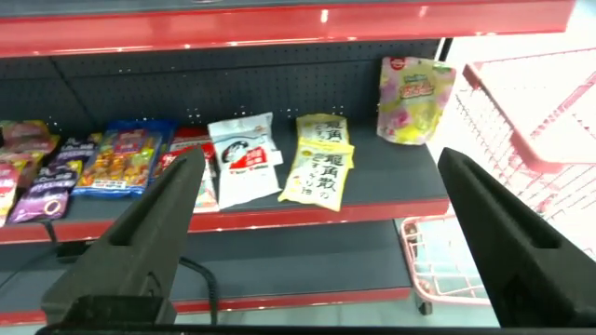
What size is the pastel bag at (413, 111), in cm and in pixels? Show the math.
True size ~ 20.3 cm
Edge pixels: (410, 144), (419, 58)
Apparent size = sqrt((419 - 410)**2 + (144 - 58)**2) = 86 px
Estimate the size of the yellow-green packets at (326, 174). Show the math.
True size ~ 12.4 cm
Edge pixels: (292, 168), (346, 178)
Apparent size = sqrt((346 - 292)**2 + (178 - 168)**2) = 55 px
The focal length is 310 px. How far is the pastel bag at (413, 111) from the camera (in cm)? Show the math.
Distance from the camera = focal length * true size / apparent size = 310 * 20.3 / 86 = 73.2 cm
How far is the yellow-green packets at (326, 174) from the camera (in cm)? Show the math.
Distance from the camera = focal length * true size / apparent size = 310 * 12.4 / 55 = 69.9 cm
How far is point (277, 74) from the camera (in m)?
0.76
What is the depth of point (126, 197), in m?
0.69
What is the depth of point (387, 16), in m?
0.36
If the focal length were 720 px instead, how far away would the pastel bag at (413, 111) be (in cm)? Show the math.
Distance from the camera = focal length * true size / apparent size = 720 * 20.3 / 86 = 170.0 cm
